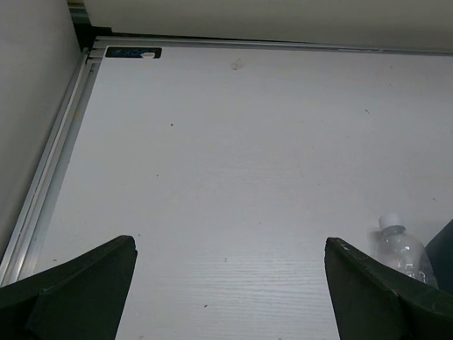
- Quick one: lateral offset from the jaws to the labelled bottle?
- Roughly 20.9 cm to the right.
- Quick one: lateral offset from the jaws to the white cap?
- Roughly 20.6 cm to the right.
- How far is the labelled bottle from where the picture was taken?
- Looks like 44.0 cm.
